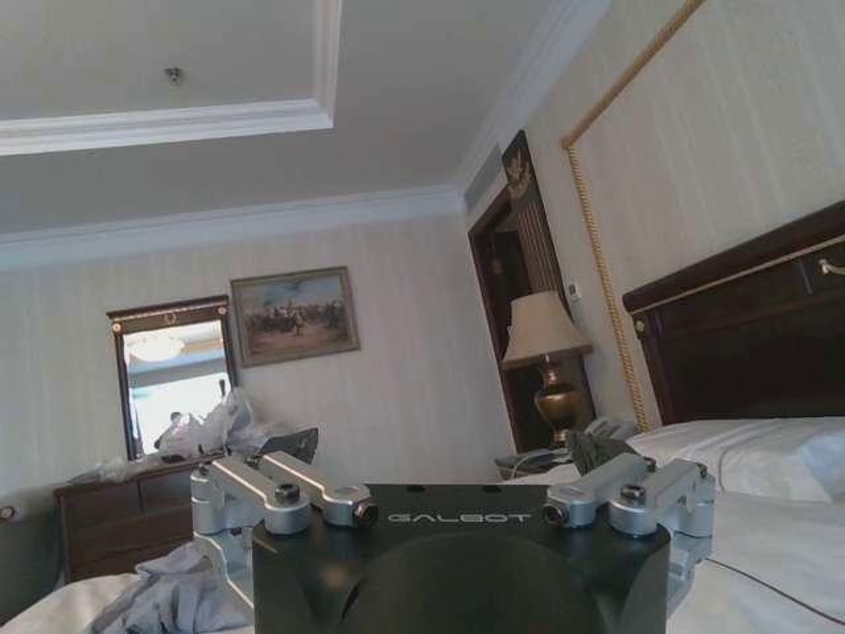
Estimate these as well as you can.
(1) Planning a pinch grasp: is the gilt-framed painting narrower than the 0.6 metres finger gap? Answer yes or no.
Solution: No.
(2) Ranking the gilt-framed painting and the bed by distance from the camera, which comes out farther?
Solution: The gilt-framed painting.
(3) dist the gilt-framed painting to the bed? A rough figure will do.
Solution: 3.2 metres.
